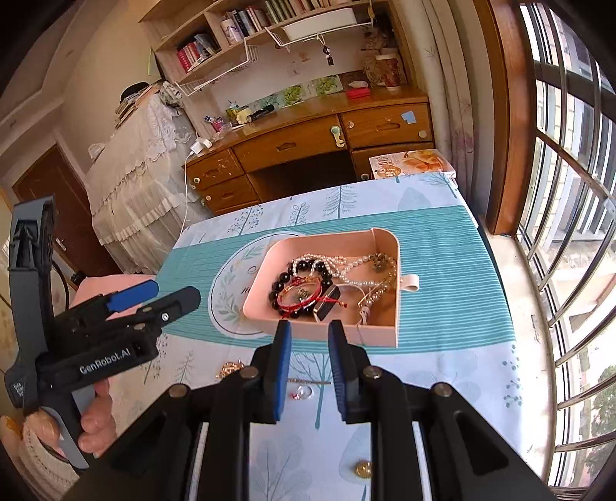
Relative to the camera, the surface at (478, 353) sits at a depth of 7.3 inches.
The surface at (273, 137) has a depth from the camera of 34.0 inches.
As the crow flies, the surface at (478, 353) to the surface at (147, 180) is 60.2 inches.
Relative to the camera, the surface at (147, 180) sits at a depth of 41.8 inches.
